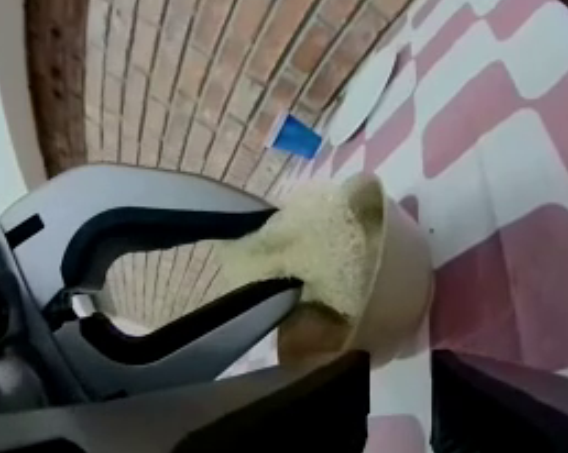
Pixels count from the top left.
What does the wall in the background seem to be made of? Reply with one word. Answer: Brick
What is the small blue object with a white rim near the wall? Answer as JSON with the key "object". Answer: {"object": "cup"}
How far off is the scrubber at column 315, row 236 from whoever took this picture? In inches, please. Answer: Roughly 5.8 in from the viewpoint.
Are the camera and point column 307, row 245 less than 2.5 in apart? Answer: no
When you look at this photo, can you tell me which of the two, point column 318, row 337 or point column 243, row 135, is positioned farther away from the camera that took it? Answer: Point column 243, row 135.
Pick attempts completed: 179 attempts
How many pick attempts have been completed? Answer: 179 attempts
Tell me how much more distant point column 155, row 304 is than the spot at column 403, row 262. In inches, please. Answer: Approximately 79.6 in.
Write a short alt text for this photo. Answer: Robot gripper holding a pale, fluffy item at a cup
